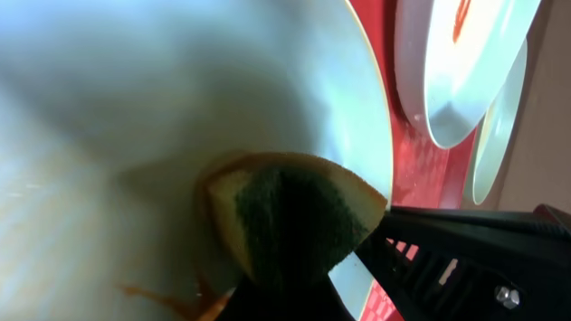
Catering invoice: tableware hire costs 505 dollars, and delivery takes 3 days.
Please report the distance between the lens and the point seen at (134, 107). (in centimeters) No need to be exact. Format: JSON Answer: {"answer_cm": 7}
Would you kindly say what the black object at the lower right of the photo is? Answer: Part of the gripper
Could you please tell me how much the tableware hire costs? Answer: The tableware hire costs 505 dollars.
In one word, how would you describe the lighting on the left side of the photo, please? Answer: Dim
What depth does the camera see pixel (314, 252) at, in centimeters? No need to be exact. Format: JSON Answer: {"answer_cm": 7}
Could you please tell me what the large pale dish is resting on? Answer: A red patterned surface
